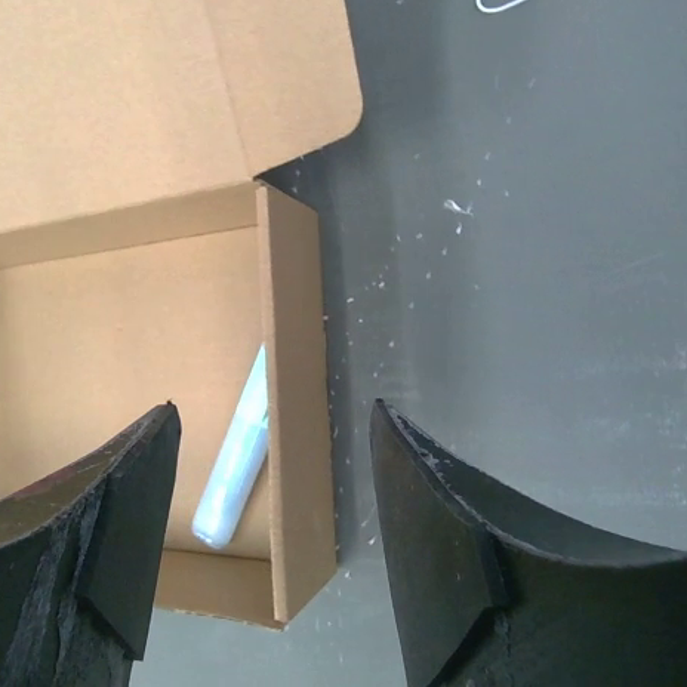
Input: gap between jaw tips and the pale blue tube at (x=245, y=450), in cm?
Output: 15.2
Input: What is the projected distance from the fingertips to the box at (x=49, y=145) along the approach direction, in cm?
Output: 16.6
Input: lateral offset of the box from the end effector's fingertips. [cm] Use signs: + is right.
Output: -11.0
